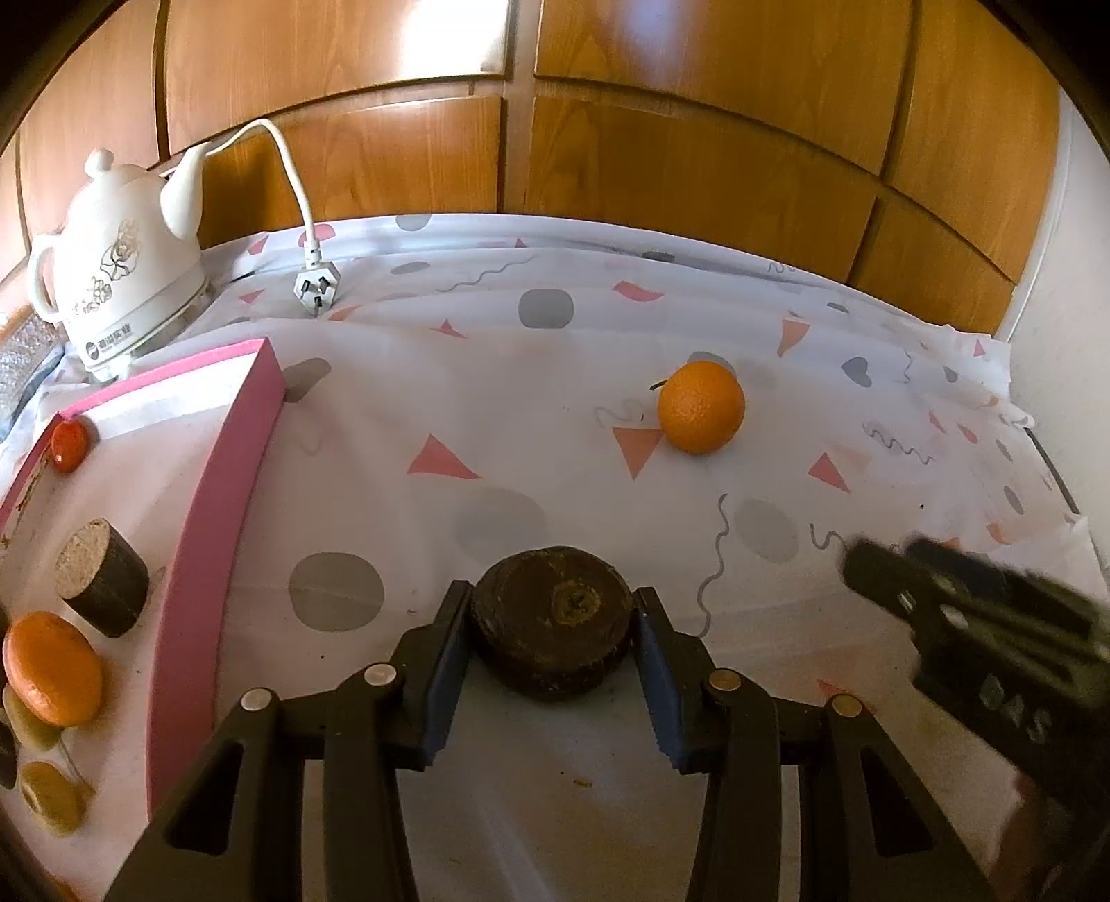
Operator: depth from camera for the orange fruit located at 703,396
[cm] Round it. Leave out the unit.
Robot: 16
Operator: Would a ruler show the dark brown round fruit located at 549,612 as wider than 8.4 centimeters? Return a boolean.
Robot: false
